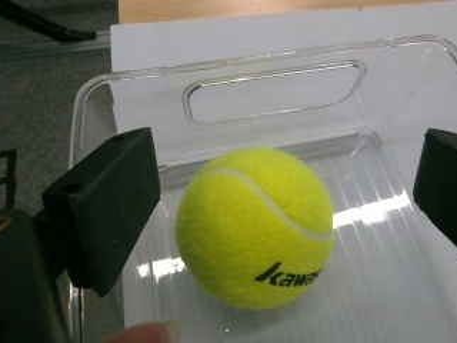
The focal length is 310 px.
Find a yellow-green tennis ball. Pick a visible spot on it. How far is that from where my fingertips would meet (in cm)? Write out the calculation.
Where the fingertips would meet: at (280, 158), depth ≈ 10.8 cm
Yellow-green tennis ball: at (254, 239), depth ≈ 10.8 cm
Forward = object depth - fingertip depth = 10.8 - 10.8 = 0.0 cm
Right of the fingertips ≈ -0.9 cm
Down from the fingertips ≈ 2.8 cm
Distance = √(forward² + right² + down²) = √(0.0² + (-0.9)² + 2.8²) = 2.9 cm
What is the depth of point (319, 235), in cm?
11.8
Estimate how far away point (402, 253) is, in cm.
17.2
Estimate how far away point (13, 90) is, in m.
1.040
